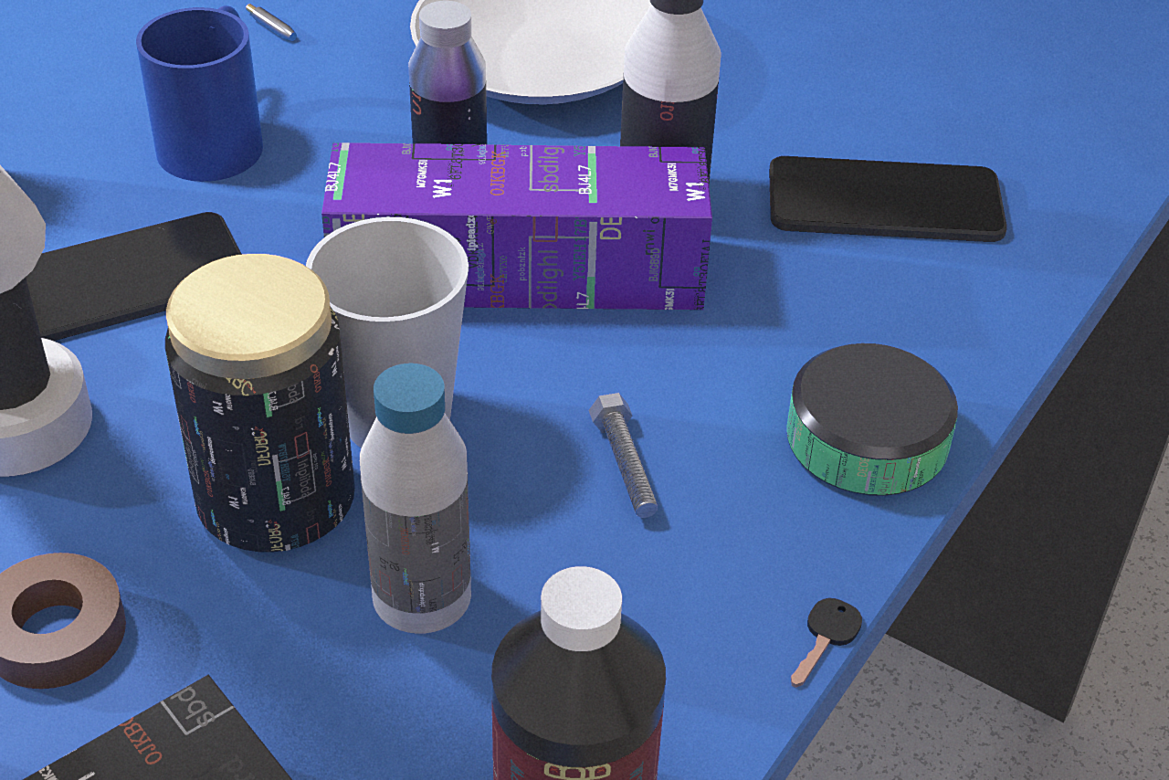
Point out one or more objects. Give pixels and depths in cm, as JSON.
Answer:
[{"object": "cup", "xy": [392, 286], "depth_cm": 90.0}, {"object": "bowl", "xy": [550, 46], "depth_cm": 117.6}]

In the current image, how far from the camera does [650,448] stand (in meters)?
0.91

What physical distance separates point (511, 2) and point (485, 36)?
3.8 cm

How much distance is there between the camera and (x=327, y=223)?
944mm

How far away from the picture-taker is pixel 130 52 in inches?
45.88

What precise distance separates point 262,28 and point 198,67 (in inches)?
7.46

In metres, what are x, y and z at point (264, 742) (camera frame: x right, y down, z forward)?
(-0.142, 0.156, 0.774)

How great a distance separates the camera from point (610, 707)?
2.146ft

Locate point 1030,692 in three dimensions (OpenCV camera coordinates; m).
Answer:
(0.482, 0.327, 1.885)

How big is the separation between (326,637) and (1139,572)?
57.06 inches

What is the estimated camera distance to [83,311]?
96.5 centimetres

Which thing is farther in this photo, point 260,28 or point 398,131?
point 260,28

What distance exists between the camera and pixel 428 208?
943mm

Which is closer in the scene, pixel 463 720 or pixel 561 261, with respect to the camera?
pixel 463 720

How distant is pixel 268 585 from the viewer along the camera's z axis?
33.00 inches

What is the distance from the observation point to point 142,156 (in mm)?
1083

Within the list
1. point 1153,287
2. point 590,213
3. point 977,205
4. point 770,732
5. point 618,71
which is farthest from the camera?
point 1153,287

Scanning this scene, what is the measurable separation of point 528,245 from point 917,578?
275 millimetres
